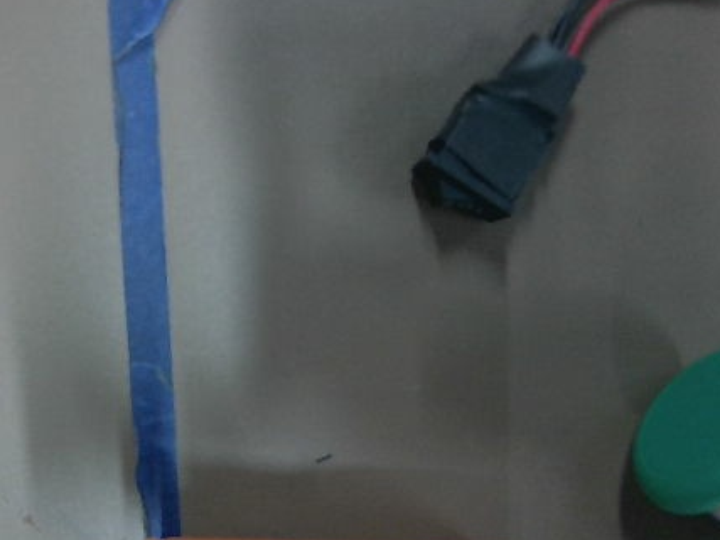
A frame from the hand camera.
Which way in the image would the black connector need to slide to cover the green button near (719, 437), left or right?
Right
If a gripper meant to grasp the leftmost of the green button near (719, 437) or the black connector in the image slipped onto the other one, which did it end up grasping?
The green button
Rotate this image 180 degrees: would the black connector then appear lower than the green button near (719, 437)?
Yes
